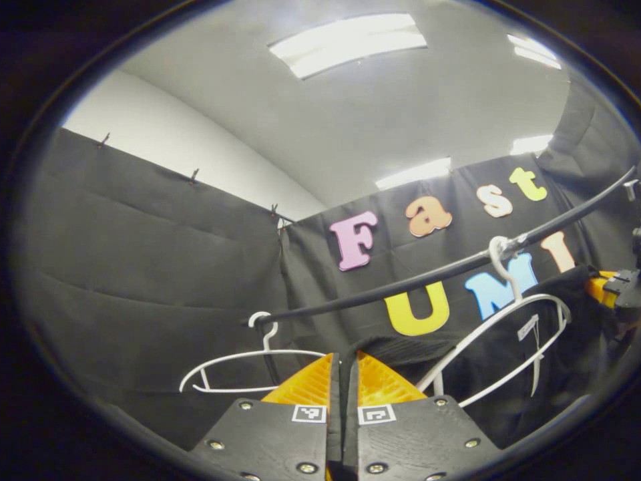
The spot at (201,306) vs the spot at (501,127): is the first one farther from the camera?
No.
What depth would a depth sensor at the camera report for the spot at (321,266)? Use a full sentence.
Along the camera's viewing axis, the spot at (321,266) is 1253 mm out.
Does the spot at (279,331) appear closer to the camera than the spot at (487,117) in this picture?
Yes.
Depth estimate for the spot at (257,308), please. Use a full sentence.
In this image, the depth of the spot at (257,308) is roughly 1011 mm.
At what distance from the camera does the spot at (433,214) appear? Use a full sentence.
In this image, the depth of the spot at (433,214) is roughly 1068 mm.
